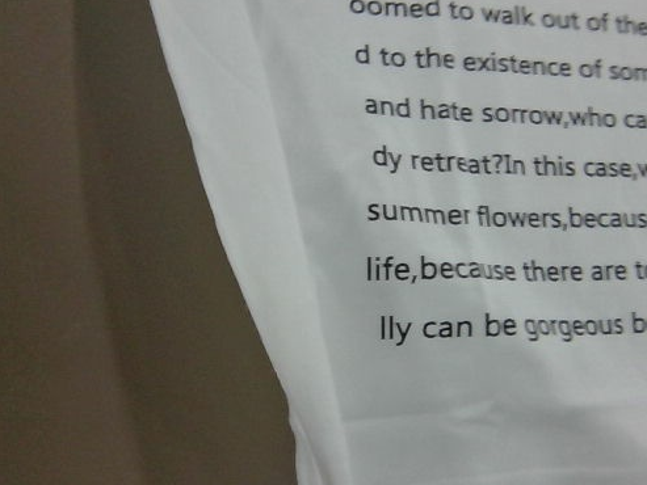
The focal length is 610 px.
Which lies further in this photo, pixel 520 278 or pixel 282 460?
pixel 520 278

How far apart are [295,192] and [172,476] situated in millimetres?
111

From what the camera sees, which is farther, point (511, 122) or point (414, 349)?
point (511, 122)

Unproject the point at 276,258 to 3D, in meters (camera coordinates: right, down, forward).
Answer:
(-0.015, 0.005, 0.192)

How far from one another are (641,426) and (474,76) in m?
0.154

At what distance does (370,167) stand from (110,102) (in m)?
0.100

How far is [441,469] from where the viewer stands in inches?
8.95

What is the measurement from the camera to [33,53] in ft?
0.733

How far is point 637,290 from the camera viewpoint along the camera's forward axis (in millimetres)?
250

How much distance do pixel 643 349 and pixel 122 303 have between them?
20.4 cm

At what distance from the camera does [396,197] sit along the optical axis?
0.234 meters

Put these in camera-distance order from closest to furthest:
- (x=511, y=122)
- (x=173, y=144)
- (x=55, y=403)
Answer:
(x=55, y=403) < (x=173, y=144) < (x=511, y=122)

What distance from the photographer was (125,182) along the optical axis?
0.223 m

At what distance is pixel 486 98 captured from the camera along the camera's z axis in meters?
0.249

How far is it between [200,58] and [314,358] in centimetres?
11.2

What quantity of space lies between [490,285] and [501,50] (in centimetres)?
9.8

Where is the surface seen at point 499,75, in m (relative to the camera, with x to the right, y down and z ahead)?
(0.072, -0.068, 0.251)

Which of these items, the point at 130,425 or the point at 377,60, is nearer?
the point at 130,425

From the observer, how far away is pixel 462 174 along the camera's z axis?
0.793 ft

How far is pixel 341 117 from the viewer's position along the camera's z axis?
0.236 meters

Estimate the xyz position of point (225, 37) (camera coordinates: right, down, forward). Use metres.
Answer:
(-0.036, -0.074, 0.221)

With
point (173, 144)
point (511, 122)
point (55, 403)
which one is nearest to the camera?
point (55, 403)

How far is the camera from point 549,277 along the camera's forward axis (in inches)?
9.54
